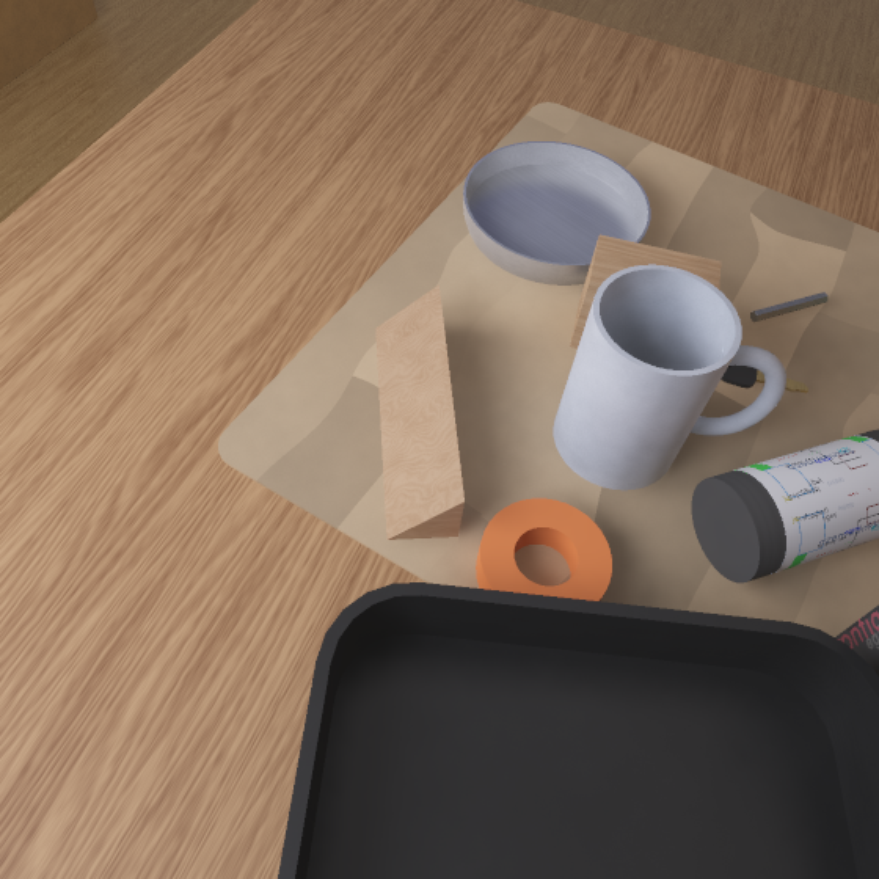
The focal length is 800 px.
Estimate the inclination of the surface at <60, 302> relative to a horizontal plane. ~0°
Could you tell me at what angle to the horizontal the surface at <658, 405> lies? ~90°
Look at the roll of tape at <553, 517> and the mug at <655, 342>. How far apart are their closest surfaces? ~31mm
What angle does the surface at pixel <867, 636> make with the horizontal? ~90°
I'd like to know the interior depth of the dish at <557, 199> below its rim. ~17mm
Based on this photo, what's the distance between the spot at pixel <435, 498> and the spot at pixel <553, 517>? ~61mm
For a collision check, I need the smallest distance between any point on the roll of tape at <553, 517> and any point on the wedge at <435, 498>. ~13mm
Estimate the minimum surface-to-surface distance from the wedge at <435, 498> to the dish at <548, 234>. ~66mm
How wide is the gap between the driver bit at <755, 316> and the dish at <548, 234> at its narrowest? ~84mm
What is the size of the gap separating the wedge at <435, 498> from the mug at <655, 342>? ~61mm
